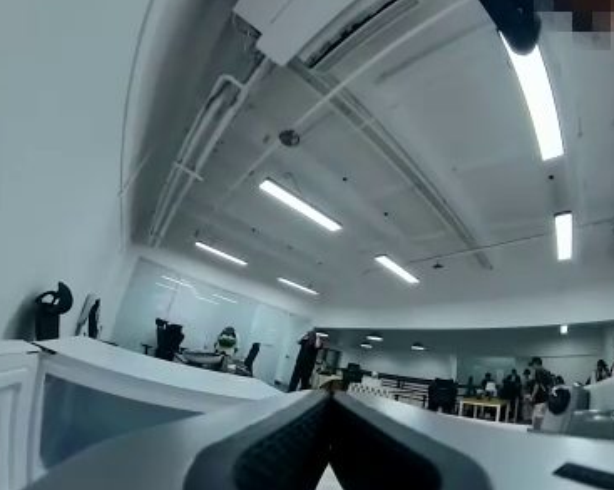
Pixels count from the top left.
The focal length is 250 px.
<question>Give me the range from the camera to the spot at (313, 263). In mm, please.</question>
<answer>6125 mm</answer>
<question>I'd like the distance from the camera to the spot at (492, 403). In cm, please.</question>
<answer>331.2 cm</answer>
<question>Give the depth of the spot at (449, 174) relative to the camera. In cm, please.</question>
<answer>290.3 cm</answer>
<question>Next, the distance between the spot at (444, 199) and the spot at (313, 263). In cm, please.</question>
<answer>356.3 cm</answer>
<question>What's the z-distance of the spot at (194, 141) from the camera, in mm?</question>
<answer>2402 mm</answer>
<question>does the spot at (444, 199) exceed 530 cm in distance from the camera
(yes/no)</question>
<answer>no</answer>
